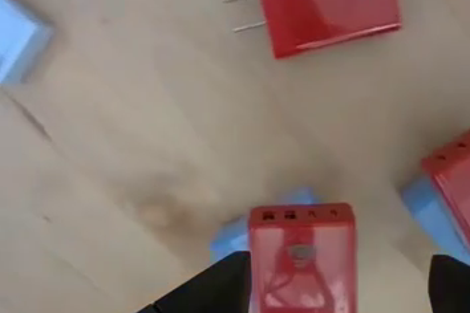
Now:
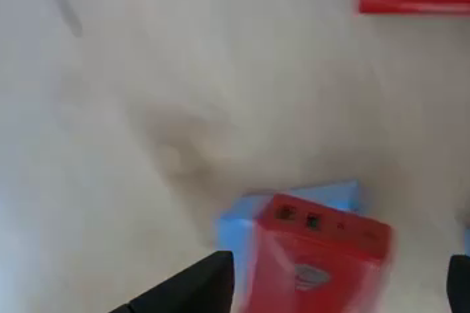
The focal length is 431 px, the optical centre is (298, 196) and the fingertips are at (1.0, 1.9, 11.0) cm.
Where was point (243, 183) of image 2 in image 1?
[218, 216]
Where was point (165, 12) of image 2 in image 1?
[121, 101]
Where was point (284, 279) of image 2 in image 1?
[282, 262]
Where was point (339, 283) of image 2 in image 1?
[324, 251]
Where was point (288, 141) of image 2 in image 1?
[246, 170]
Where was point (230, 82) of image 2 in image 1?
[188, 140]
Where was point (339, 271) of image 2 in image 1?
[321, 242]
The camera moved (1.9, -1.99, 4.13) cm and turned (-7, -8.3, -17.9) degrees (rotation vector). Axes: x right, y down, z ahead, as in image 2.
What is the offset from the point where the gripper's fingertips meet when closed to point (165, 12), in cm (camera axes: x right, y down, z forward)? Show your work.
Same point in image 1: (121, 101)
Lens distortion: small
With the camera's turn undone = (121, 101) rotated by (7, 8.3, 17.9) degrees = (229, 9)
Shift in x = 229 - 165 = 64 px
Pixels from centre = 229 - 298 = -69 px
Depth = (focal length × move right - pixels from centre × move ahead) / shift = (431 × 1.9 - (-69) × 4.13) / 64 = (818.9 - (-284.97)) / 64 = 1103.87 / 64 = 17.2 cm
Right of the camera = (x - centre x) × depth / focal length = (165 - 298) × 17.2 / 431 = -5.3 cm
Down from the camera = (y - centre y) × depth / focal length = (12 - 196) × 17.2 / 431 = -7.3 cm
From the fingertips = (right, down, depth) - fingertips = (-5.3, -7.3, 17.2) - (1.0, 1.9, 11.0) = (-6.3, -9.2, 6.2) cm
Would closing now pinch that exact spot? no
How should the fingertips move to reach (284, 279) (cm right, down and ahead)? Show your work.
Same point in image 1: (282, 262)
Lens distortion: small
With the camera's turn undone = (282, 262) rotated by (7, 8.3, 17.9) degrees = (332, 211)
Shift in y = 211 - 279 = -68 px
Pixels from centre = 211 - 196 = 15 px
Depth = (focal length × move down - pixels from centre × move ahead) / shift = (431 × (-1.99) - 15 × 4.13) / (-68) = (-857.69 - 61.95) / (-68) = -919.64 / (-68) = 13.5 cm
Right of the camera = (x - centre x) × depth / focal length = (284 - 298) × 13.5 / 431 = -0.4 cm
Down from the camera = (y - centre y) × depth / focal length = (279 - 196) × 13.5 / 431 = 2.6 cm
From the fingertips = (right, down, depth) - fingertips = (-0.4, 2.6, 13.5) - (1.0, 1.9, 11.0) = (-1.4, 0.7, 2.5) cm
Would closing now pinch that exact spot? no
